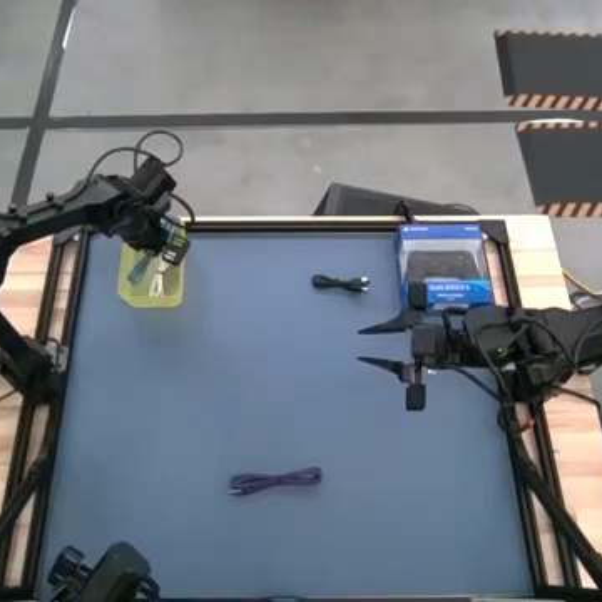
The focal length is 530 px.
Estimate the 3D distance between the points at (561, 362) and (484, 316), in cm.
31.7
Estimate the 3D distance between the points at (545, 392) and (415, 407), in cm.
32.4
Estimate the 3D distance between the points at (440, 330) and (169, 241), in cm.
52.6
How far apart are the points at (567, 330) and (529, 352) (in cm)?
7.3
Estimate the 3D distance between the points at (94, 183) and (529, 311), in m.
0.65
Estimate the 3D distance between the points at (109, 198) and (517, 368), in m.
0.75
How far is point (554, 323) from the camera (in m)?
0.73
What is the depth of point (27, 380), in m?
0.92
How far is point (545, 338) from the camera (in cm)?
72.3
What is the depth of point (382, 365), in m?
0.77
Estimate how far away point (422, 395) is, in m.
0.73
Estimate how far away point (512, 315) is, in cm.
67.1
